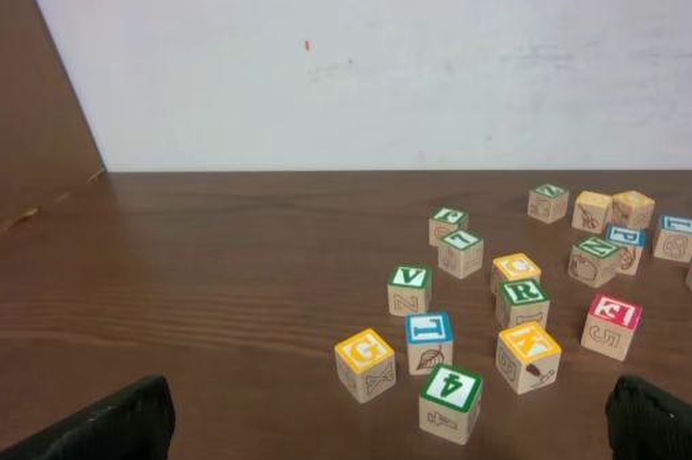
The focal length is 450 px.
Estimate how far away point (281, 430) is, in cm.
27.8
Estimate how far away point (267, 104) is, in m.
0.600
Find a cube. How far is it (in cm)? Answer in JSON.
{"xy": [451, 394], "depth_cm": 25.9}
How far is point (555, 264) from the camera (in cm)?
41.2
